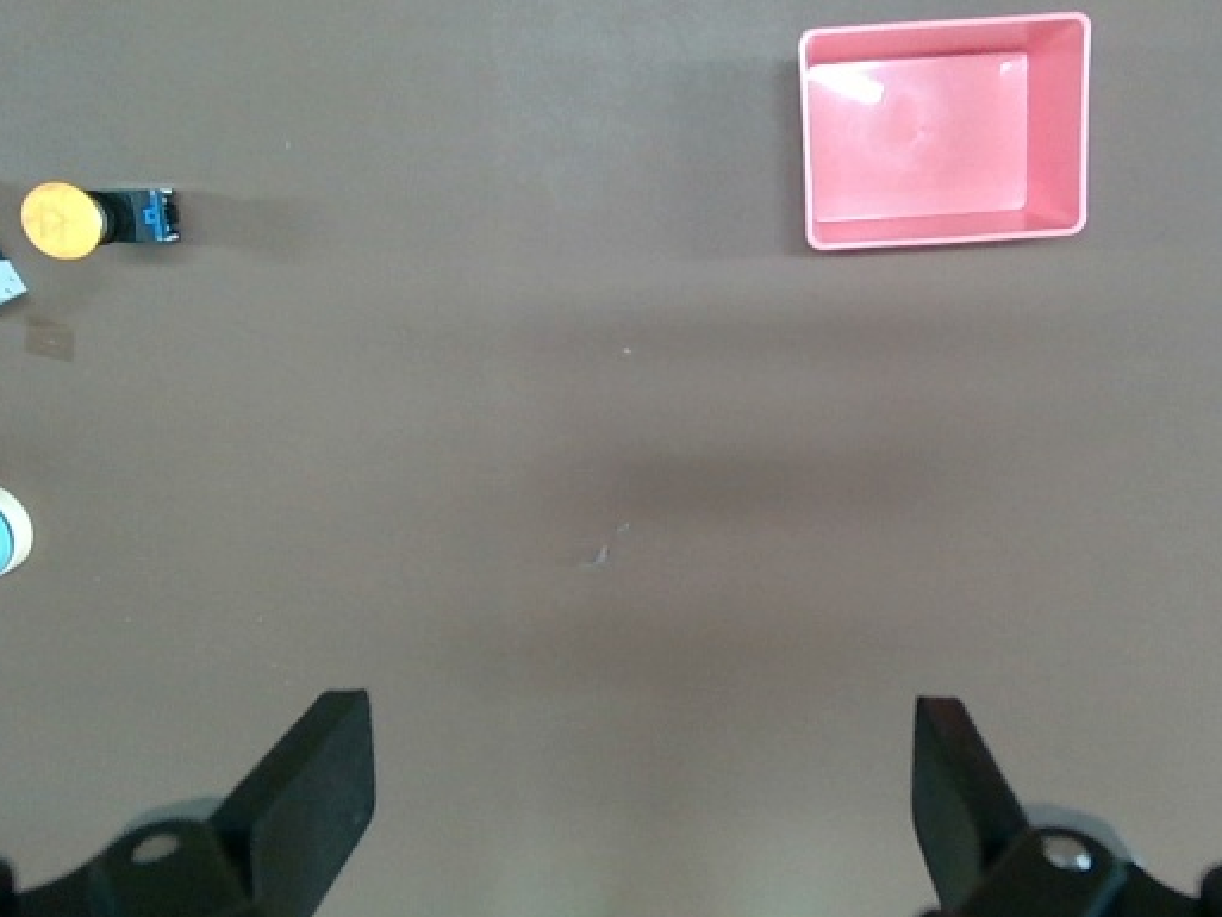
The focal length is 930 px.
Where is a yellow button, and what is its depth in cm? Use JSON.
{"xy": [65, 220], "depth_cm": 46.7}
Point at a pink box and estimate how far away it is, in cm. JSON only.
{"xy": [942, 125], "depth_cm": 52.9}
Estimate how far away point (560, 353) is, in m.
0.562
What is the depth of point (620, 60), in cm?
52.3
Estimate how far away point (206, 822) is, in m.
0.109
